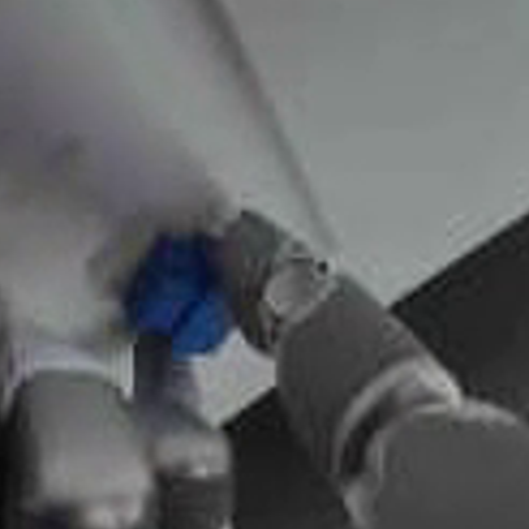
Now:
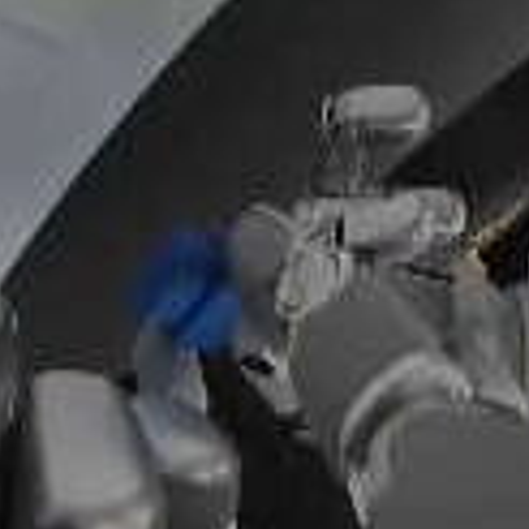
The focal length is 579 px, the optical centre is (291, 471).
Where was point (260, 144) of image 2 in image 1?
[314, 473]
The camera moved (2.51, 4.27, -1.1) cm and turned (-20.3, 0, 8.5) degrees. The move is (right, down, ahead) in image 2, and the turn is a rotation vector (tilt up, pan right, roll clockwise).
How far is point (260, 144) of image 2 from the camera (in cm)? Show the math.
Match in image 1: (314, 473)
Lens distortion: too large to triangulate
Estimated depth ≈ 35.6 cm
